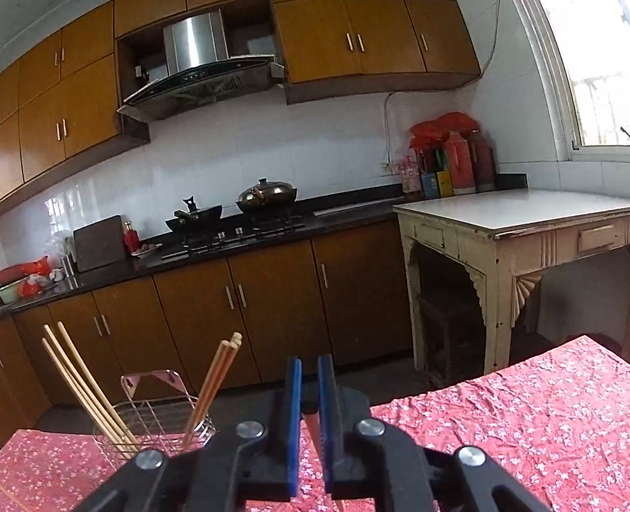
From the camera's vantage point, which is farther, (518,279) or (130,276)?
(130,276)

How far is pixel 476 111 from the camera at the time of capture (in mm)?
1693

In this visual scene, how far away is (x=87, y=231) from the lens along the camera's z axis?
5.812ft

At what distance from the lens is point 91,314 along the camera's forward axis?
1.370m

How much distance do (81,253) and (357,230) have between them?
1.771 meters

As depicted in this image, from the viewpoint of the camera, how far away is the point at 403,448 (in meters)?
0.066

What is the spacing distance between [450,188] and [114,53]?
2.062 m

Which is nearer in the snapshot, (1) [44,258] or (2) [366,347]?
(2) [366,347]

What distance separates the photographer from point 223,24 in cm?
140.4

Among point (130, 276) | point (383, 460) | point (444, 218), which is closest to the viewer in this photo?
point (383, 460)

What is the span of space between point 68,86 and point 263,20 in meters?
1.244

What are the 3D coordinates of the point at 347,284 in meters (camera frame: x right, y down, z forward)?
(0.147, 0.128, 1.465)

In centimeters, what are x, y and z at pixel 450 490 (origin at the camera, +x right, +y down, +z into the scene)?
(3.3, 5.5, 5.8)

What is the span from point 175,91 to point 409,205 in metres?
1.243

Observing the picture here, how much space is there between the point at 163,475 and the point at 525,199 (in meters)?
1.230

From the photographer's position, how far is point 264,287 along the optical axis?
1.430 metres

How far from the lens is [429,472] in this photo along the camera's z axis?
0.206ft

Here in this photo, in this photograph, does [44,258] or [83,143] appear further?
[44,258]

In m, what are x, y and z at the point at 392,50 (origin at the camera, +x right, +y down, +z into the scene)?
(0.406, -1.099, 1.443)

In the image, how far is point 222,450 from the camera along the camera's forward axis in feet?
0.213

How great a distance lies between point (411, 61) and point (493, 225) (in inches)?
50.21

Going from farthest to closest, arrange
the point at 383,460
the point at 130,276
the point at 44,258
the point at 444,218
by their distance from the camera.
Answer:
the point at 44,258
the point at 130,276
the point at 444,218
the point at 383,460

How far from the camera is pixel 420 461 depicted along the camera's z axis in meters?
0.061
